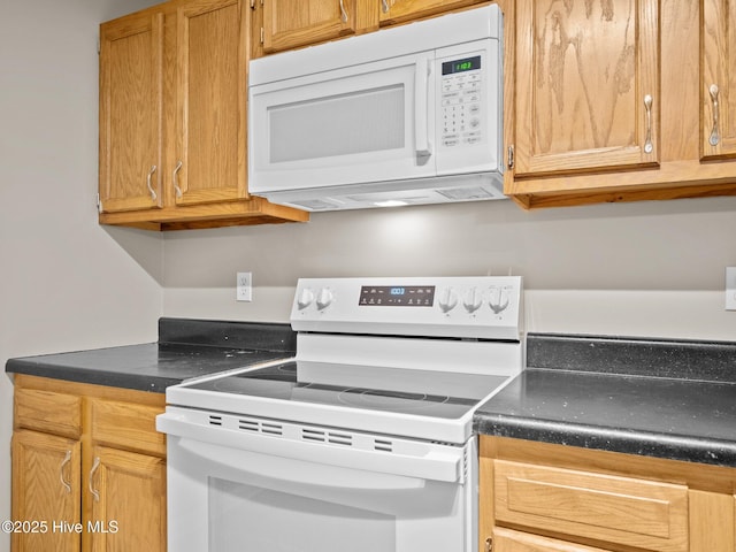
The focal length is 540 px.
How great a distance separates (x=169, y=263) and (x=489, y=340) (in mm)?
1473

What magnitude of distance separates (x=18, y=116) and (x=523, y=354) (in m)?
1.85

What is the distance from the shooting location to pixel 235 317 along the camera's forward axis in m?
2.21

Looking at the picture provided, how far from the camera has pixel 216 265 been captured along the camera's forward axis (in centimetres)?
226

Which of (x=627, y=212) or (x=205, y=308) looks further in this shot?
(x=205, y=308)

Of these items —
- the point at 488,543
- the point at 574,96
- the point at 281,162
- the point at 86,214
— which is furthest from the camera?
the point at 86,214

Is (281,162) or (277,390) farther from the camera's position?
(281,162)

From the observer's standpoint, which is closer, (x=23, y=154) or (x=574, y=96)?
(x=574, y=96)

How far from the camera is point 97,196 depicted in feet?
6.87

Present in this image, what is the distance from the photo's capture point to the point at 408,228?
1863 millimetres

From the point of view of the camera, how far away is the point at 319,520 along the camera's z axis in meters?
1.24

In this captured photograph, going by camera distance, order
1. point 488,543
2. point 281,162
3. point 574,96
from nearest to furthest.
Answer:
point 488,543 → point 574,96 → point 281,162

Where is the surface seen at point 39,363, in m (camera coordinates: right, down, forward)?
(-1.06, 0.29, 1.74)

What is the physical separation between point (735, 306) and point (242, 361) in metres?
1.49

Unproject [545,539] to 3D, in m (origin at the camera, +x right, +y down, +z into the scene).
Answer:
(0.35, 0.52, 1.06)

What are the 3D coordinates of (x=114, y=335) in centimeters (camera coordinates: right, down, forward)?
(-102, 24, 216)

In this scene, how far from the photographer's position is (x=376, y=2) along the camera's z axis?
157cm

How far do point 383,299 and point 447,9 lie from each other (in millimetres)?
880

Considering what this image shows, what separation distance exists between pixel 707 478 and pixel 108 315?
2.03m

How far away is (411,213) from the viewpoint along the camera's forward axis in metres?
1.87

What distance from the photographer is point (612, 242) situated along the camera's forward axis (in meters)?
1.57

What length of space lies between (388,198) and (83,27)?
1384 mm

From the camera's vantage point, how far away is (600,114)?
1.31 metres
